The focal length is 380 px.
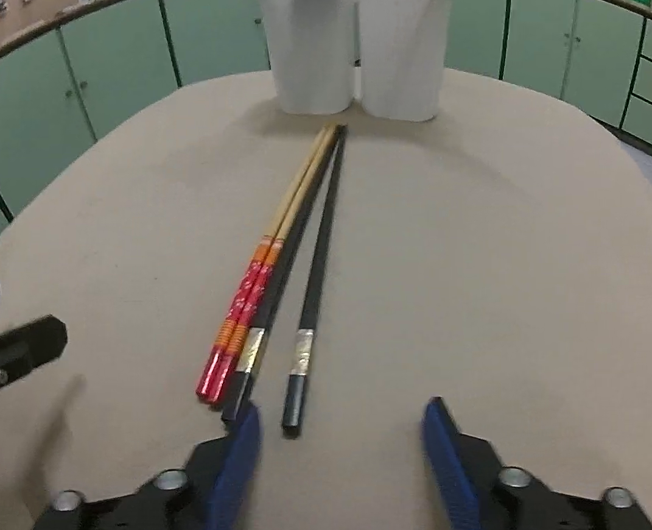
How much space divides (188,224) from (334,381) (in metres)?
0.135

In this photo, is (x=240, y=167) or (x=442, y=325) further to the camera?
(x=240, y=167)

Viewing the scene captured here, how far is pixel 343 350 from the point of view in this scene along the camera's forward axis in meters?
0.140

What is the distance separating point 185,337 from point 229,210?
0.091 meters

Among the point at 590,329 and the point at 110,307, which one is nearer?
the point at 590,329

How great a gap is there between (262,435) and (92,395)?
0.082 metres

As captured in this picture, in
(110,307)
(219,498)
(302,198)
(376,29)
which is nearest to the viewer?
(219,498)

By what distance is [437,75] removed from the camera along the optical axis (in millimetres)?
266

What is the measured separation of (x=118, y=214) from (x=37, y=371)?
12.7 centimetres

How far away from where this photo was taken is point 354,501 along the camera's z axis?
9.8 cm

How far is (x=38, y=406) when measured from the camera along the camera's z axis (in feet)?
0.420

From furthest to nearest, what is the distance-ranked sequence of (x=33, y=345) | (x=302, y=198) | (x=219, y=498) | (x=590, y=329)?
1. (x=302, y=198)
2. (x=590, y=329)
3. (x=33, y=345)
4. (x=219, y=498)

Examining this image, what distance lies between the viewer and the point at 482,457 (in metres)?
0.078

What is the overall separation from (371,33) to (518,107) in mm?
176

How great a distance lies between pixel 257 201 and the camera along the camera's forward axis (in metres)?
0.220

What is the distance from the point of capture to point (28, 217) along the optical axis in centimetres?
26.7

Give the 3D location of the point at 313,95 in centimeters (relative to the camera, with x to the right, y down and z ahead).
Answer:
(-1.2, -14.7, 30.0)

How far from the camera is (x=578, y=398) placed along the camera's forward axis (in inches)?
4.41

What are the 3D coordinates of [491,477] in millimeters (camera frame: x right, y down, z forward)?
(38, 48, 70)

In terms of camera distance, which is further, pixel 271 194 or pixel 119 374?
pixel 271 194

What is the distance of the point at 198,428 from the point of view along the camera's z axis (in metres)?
0.120

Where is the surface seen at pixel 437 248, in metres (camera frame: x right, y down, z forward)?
(0.054, -0.009, 0.177)

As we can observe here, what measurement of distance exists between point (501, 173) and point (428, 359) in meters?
0.159
